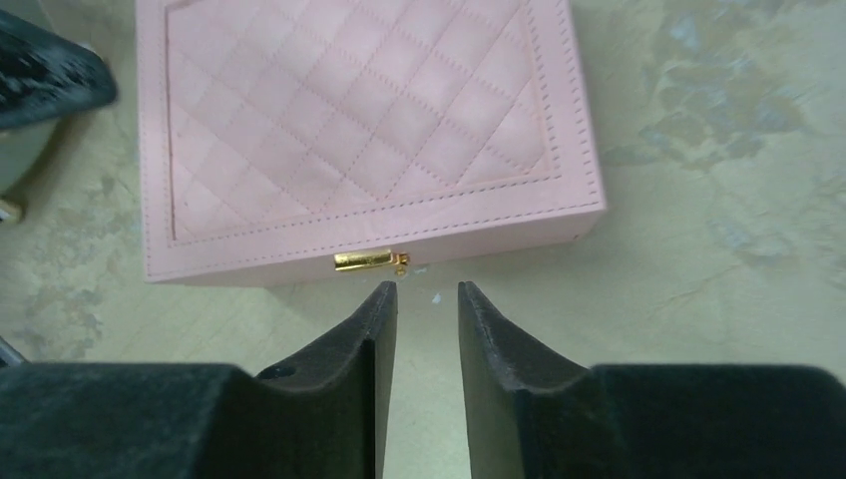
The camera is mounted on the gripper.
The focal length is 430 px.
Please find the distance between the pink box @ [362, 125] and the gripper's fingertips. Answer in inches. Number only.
3.7
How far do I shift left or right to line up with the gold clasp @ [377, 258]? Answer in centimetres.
left: 2.5
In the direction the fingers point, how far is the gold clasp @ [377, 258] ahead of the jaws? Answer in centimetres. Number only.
5.0
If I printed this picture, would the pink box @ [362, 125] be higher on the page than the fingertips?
yes
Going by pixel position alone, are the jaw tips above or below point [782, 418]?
above
